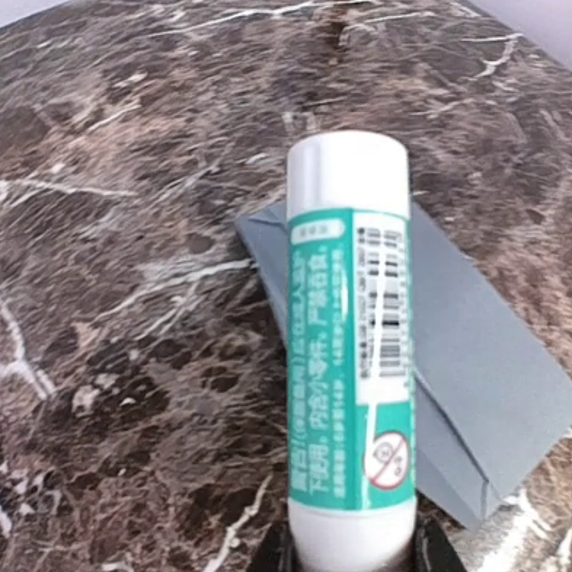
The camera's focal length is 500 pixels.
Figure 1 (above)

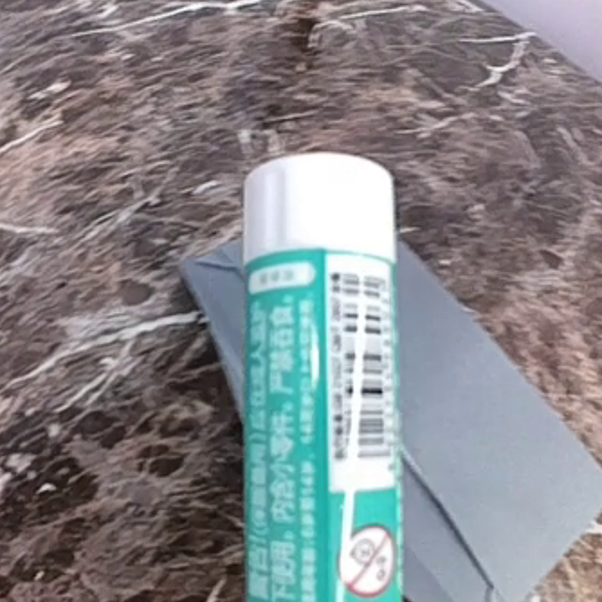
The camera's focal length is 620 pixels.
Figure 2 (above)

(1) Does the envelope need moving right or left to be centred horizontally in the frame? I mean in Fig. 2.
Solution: left
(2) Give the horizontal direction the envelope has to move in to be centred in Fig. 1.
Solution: left
